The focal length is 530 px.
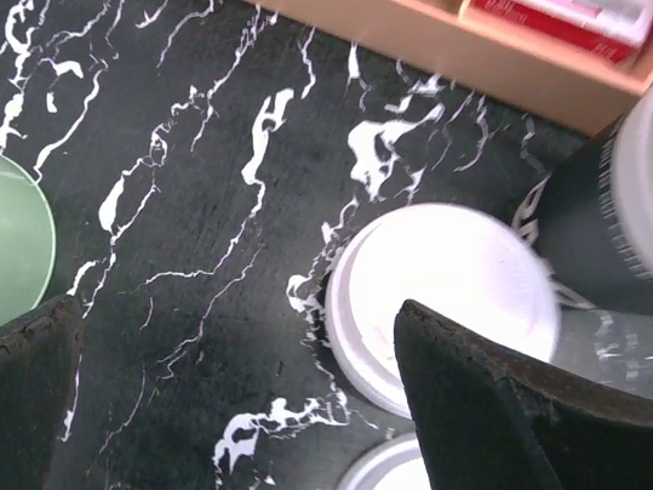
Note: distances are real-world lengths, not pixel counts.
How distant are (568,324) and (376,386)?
0.104 meters

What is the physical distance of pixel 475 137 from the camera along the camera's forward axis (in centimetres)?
26.7

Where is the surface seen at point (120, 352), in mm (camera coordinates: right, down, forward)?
(-96, 50, 233)

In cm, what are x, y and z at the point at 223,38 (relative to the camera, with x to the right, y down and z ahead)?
(-5.3, -10.6, 26.3)

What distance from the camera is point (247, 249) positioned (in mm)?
247

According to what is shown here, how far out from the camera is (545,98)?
25.8 cm

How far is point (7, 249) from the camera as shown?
0.653 ft

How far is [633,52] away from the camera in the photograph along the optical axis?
242 millimetres

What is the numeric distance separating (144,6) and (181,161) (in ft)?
0.288

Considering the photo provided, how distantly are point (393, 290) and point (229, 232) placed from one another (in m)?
0.085

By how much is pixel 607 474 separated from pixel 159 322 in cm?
20.2

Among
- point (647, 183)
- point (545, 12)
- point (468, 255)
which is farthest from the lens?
point (545, 12)

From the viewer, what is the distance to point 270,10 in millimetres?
268

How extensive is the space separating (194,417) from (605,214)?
17.8 cm

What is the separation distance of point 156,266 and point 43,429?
13.3 centimetres

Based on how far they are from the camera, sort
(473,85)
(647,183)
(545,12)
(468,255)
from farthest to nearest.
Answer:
(473,85) > (545,12) > (468,255) > (647,183)

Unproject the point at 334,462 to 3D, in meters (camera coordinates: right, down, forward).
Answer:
(0.003, 0.096, 0.234)

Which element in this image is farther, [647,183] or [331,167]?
[331,167]

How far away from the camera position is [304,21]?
26.7cm

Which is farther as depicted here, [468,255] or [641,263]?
[468,255]

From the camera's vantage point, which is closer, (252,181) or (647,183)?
(647,183)

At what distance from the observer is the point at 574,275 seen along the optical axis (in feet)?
0.700

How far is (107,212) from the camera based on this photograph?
0.243 m
